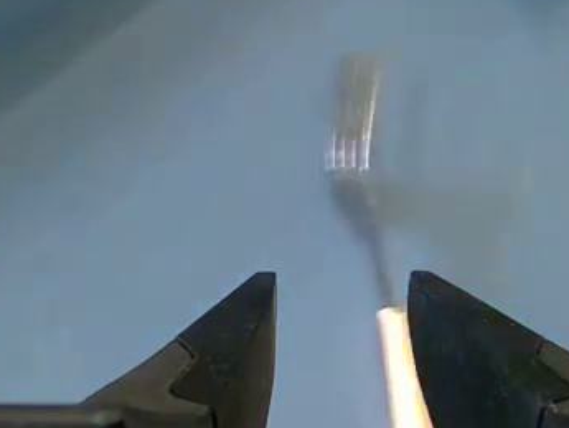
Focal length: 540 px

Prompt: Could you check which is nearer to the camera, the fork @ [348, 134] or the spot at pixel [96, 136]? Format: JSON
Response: {"estimate": "spot at pixel [96, 136]"}

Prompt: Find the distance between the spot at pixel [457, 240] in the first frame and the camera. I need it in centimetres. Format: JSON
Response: {"estimate_cm": 21.6}

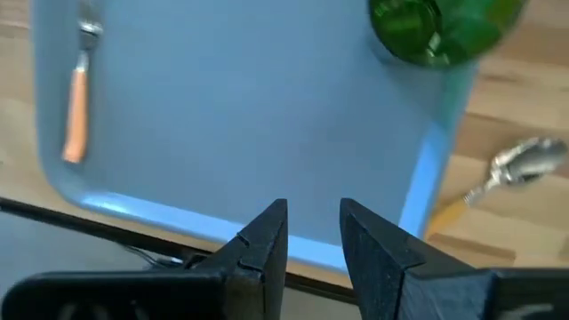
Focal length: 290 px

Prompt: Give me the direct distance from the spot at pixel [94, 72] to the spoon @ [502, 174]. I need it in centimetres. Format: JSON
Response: {"estimate_cm": 46.3}

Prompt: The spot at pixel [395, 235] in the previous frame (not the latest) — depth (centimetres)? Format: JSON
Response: {"estimate_cm": 20.6}

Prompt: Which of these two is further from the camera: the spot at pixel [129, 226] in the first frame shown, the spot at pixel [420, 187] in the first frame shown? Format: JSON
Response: {"estimate": "spot at pixel [420, 187] in the first frame shown"}

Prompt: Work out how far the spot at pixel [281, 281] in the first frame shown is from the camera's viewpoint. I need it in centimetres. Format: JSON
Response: {"estimate_cm": 19.1}

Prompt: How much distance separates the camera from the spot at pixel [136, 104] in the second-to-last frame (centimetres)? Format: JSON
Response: {"estimate_cm": 16.9}

